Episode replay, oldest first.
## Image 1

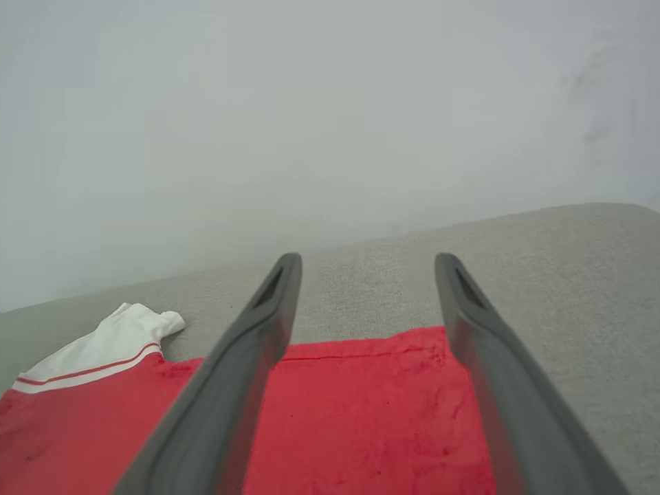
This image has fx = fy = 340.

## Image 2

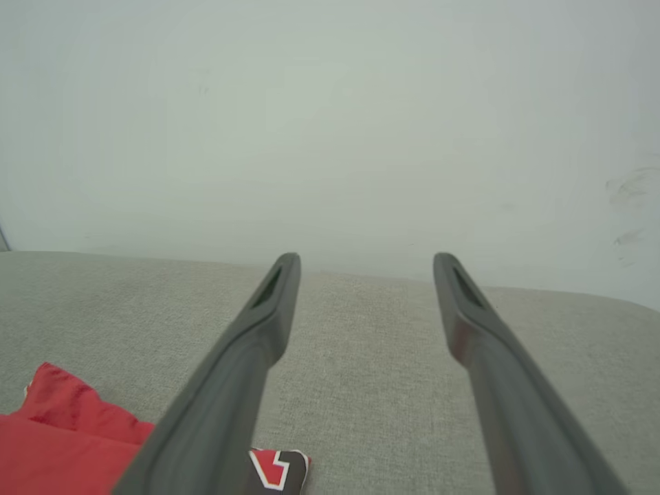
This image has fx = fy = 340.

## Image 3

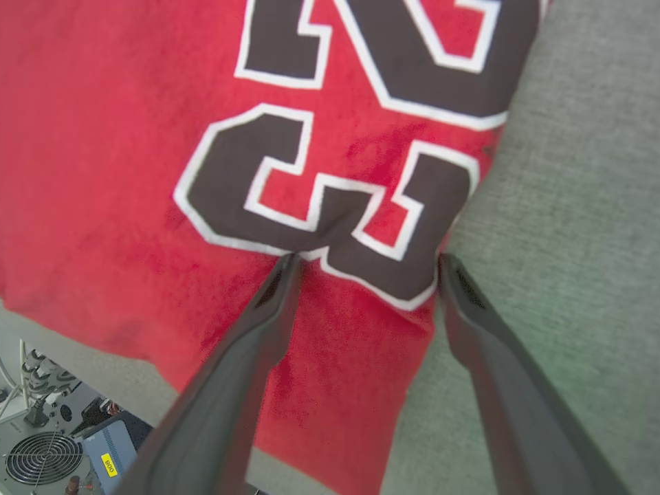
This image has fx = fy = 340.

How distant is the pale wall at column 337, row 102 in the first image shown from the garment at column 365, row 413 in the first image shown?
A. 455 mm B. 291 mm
A
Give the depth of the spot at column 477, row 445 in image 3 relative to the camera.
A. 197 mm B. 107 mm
B
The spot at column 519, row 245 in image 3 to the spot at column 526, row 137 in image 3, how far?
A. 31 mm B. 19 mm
A
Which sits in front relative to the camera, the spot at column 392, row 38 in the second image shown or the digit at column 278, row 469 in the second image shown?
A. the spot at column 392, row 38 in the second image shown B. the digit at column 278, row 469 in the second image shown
B
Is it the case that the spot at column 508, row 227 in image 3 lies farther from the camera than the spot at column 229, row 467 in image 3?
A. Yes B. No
A
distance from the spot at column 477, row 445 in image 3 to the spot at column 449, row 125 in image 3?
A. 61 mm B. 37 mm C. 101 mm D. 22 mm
C
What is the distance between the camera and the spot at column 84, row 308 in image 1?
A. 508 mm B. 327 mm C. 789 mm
A
